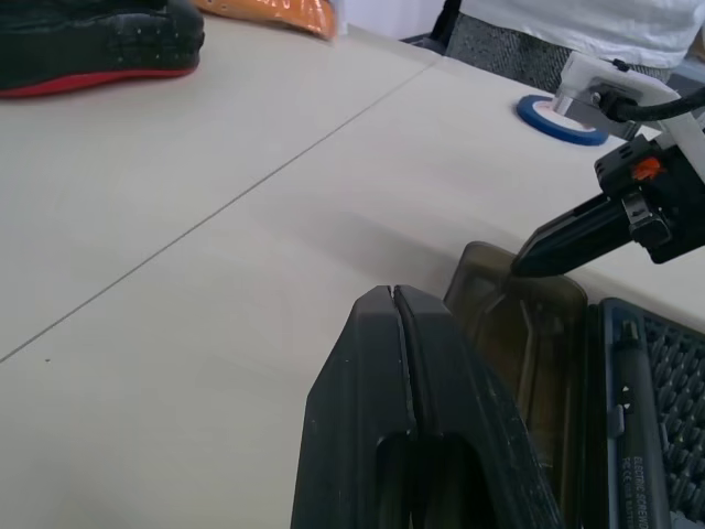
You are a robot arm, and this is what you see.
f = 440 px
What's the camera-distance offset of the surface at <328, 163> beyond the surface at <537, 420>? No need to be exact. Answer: 6 in
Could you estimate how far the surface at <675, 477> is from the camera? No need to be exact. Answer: 7 in
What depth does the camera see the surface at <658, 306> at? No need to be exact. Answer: 11 in
